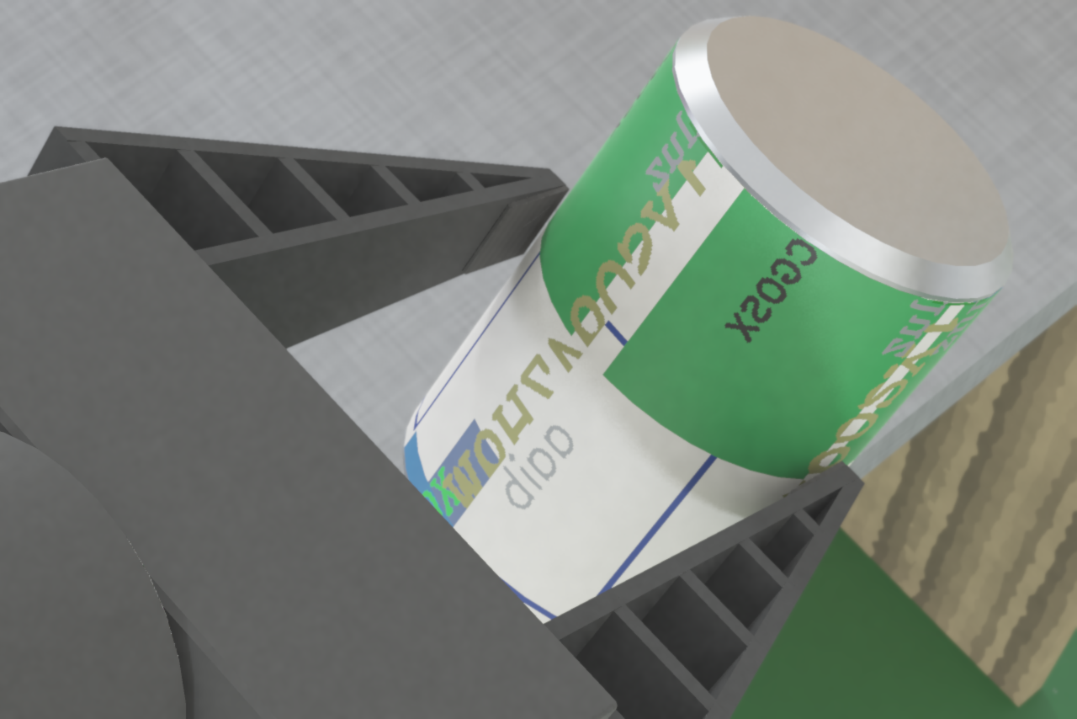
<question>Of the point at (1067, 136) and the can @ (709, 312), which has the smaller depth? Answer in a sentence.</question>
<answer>Of the two, the point at (1067, 136) and the can @ (709, 312), the one nearest the camera is the can @ (709, 312).</answer>
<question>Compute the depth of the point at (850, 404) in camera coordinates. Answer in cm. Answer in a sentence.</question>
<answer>The range from the camera to the point at (850, 404) is 44.6 centimetres.</answer>
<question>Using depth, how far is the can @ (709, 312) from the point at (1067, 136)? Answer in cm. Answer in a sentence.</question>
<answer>The point at (1067, 136) lies at a distance from the can @ (709, 312) of about 49.1 centimetres.</answer>
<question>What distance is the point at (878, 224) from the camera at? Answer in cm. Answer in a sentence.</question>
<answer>Looking through the camera, the point at (878, 224) is about 42.9 centimetres away.</answer>
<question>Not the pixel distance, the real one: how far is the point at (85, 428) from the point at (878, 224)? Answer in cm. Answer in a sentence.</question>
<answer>Measured point to point, the point at (85, 428) and the point at (878, 224) are 15.9 centimetres apart.</answer>
